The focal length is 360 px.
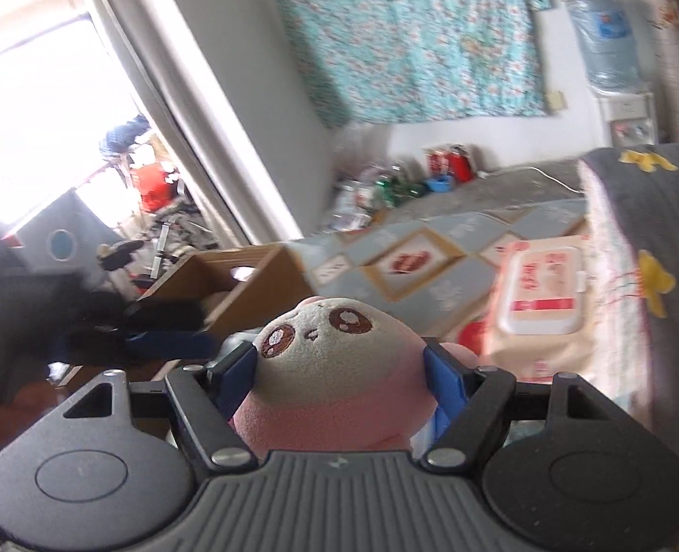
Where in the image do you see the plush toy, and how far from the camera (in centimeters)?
(319,352), 12.1 centimeters

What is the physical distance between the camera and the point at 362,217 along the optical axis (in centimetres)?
193.7

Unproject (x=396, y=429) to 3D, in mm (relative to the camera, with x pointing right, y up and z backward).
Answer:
(19, -52, -116)

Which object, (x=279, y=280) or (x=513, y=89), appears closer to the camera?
(x=279, y=280)

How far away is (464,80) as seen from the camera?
1.427 metres

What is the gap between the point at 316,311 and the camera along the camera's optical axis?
132 mm

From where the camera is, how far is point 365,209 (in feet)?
6.536

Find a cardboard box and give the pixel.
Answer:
[240, 285]

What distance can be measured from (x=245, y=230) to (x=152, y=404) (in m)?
1.775

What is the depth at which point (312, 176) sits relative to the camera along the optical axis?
195.9 centimetres

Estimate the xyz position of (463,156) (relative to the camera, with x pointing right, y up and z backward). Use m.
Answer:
(0.595, 0.579, -1.646)

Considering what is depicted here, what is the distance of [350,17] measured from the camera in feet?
4.763

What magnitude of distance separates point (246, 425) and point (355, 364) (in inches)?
1.70

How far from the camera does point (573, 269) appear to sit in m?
0.297

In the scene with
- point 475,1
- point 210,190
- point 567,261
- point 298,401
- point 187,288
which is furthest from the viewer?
point 210,190

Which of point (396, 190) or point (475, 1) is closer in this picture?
point (475, 1)

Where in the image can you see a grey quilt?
[676,259]

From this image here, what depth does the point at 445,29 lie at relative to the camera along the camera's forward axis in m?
1.324

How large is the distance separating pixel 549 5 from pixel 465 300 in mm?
1507

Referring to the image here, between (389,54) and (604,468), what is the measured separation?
1815 mm
